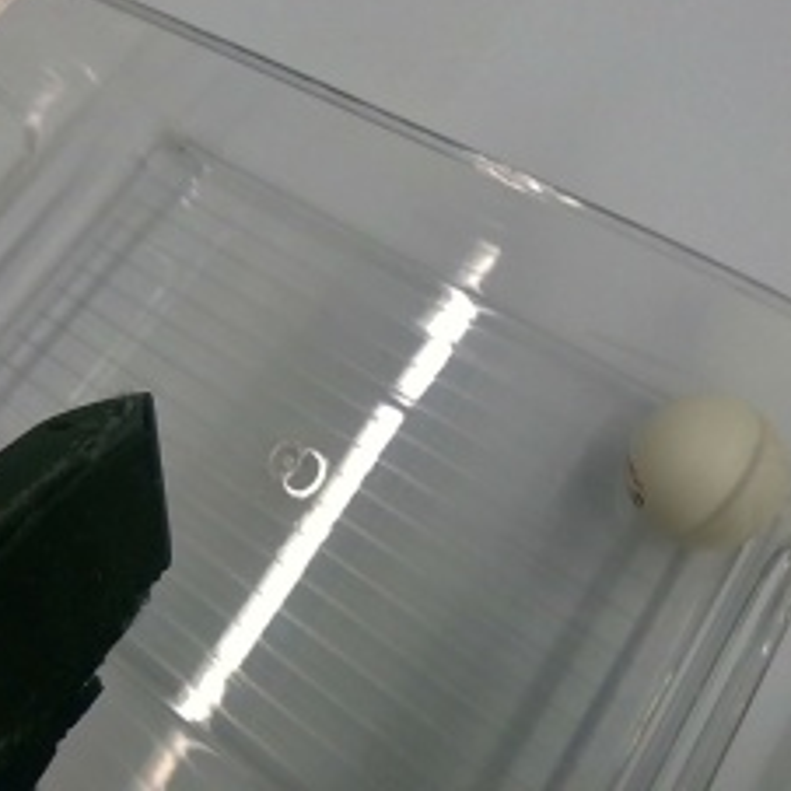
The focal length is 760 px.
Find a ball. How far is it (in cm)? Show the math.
Pixel: (705, 470)
Edge pixels: (631, 472), (789, 472)
Size in pixels = 789 - 631 = 158 px
Actual size ~ 3.7 cm
Distance from the camera = focal length * actual size / size in pixels = 760 * 3.7 / 158 = 17.8 cm
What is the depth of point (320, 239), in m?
0.270
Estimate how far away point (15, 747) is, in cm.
6.1
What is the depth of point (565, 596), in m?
0.217
